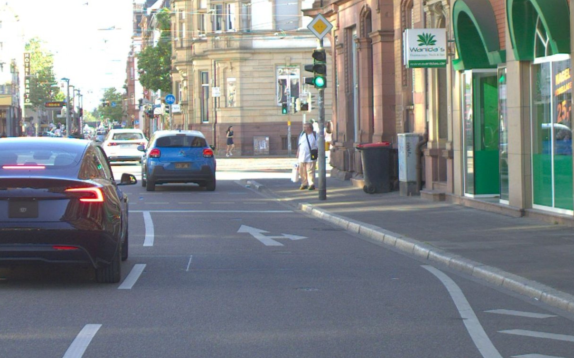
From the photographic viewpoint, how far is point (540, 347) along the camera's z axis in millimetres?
11678

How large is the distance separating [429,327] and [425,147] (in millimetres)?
20571

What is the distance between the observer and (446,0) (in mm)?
31809

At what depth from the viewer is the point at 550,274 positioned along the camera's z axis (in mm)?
16562

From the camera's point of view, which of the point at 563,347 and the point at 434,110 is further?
the point at 434,110

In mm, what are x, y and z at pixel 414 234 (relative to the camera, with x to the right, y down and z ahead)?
(1751, 766, 22432)

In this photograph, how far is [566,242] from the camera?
2037 cm

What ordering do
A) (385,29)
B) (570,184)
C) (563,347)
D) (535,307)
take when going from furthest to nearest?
(385,29), (570,184), (535,307), (563,347)

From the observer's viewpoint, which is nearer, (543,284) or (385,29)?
(543,284)

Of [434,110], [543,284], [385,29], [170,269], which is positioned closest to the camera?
[543,284]

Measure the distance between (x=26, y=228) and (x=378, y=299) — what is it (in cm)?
331

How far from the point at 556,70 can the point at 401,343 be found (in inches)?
550

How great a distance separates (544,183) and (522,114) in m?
1.27

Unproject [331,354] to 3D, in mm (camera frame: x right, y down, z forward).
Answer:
(298, 1186, 11088)

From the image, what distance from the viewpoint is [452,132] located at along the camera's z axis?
105 feet

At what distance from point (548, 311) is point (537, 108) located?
452 inches

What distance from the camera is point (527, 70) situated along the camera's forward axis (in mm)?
25468

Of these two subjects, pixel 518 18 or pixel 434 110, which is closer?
pixel 518 18

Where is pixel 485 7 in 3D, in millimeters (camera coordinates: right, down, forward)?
(3291, -2822, 27016)

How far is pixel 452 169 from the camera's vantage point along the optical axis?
32093mm

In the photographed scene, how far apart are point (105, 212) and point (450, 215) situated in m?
12.4

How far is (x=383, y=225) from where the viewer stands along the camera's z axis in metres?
24.6

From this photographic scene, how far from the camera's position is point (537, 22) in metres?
24.6
